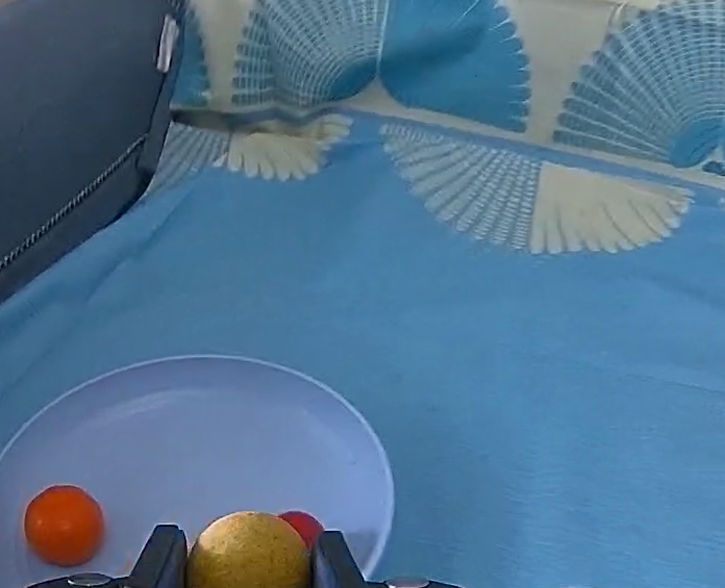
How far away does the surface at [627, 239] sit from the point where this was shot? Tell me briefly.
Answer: The surface at [627, 239] is at a depth of 55.1 centimetres.
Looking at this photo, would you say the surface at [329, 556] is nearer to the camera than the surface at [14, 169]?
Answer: yes
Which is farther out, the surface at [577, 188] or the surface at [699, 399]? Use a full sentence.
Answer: Measured from the camera, the farther of the surface at [577, 188] and the surface at [699, 399] is the surface at [577, 188].
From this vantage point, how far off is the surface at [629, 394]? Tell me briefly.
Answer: The depth of the surface at [629, 394] is 42.3 centimetres.
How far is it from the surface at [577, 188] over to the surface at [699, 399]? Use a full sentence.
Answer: The 3D distance between the surface at [577, 188] and the surface at [699, 399] comes to 22.1 centimetres.
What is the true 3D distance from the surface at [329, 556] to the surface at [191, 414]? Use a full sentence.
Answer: A string stretched from the surface at [329, 556] to the surface at [191, 414] would measure 29.6 centimetres.
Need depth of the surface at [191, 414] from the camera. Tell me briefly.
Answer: The depth of the surface at [191, 414] is 39.9 centimetres.
